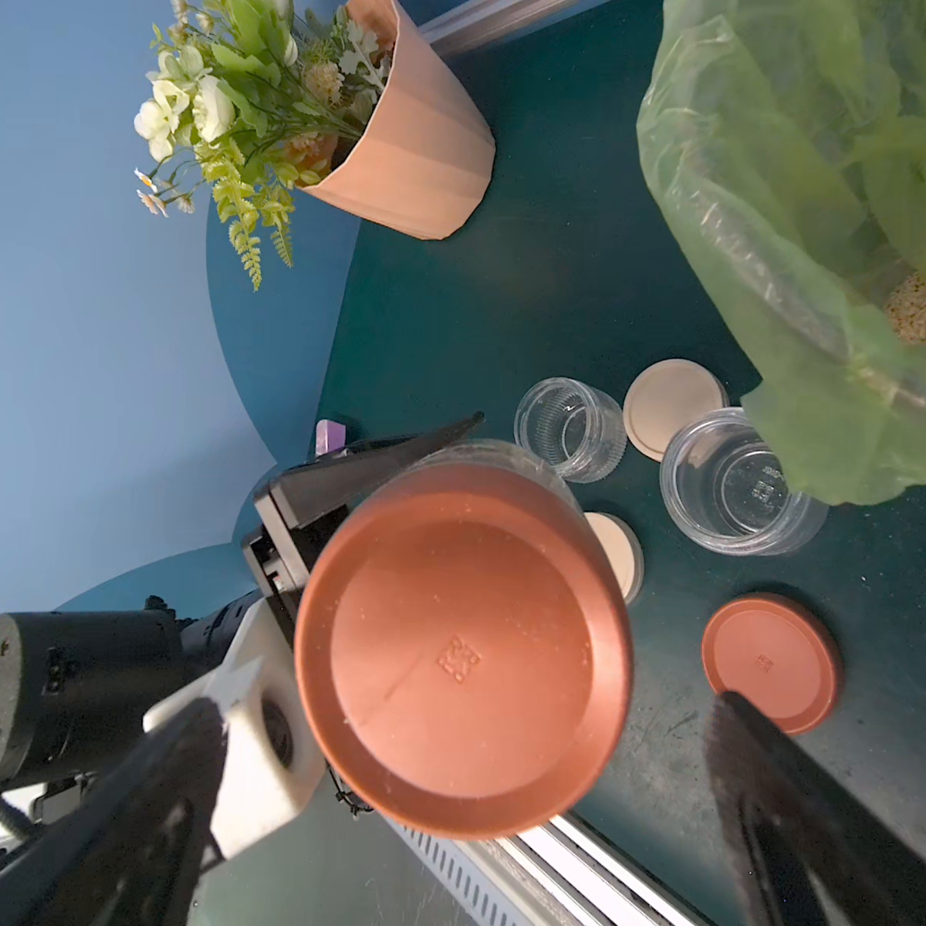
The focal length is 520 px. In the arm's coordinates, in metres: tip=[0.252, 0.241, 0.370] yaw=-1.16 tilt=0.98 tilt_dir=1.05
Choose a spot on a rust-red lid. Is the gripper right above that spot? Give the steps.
Rust-red lid: at (462, 634)
Going straight down, the gripper lands at: (531, 707)
Error right in the image ≈ -0.010 m
Error up in the image ≈ 0.015 m
Image right, in the arm's axes = (cos(yaw), sin(yaw)) = (cos(-1.16), sin(-1.16)) = (0.399, -0.917)
Image up, in the arm's axes = (-sin(yaw), cos(yaw)) = (0.917, 0.399)
Move = error right × image right + error up × image up = -0.010 × (0.399, -0.917) + 0.015 × (0.917, 0.399) = (0.010, 0.015) m
Target = tip + move = (0.252, 0.241) + (0.010, 0.015) = (0.262, 0.256) m
Length of the move = √(0.010² + 0.015²) = 0.018 m
Lined up (within 0.02 m)? 0.018 < 0.02, so yes
